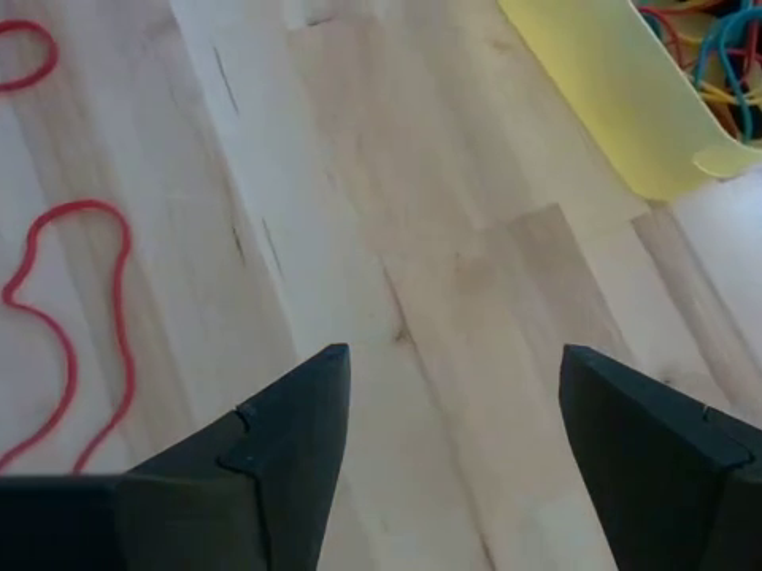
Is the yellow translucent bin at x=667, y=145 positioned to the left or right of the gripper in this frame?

Right.

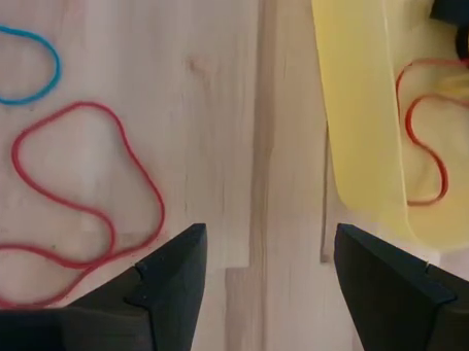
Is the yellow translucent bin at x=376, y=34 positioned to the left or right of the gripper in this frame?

Right.

